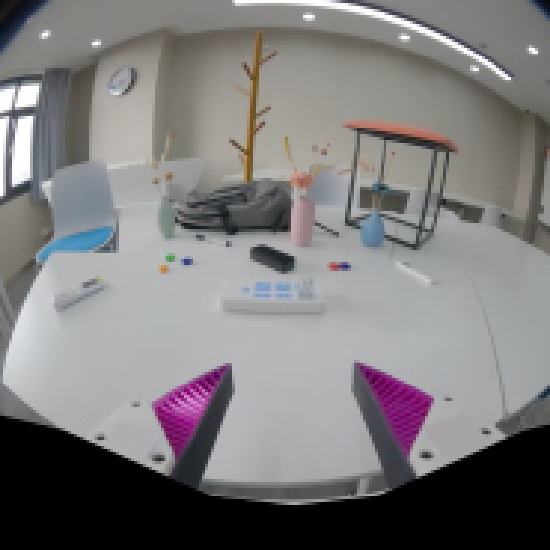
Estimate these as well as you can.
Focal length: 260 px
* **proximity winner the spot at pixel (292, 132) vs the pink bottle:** pink bottle
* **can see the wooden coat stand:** yep
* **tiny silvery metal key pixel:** no tiny silvery metal key visible
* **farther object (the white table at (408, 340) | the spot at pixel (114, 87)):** spot at pixel (114, 87)
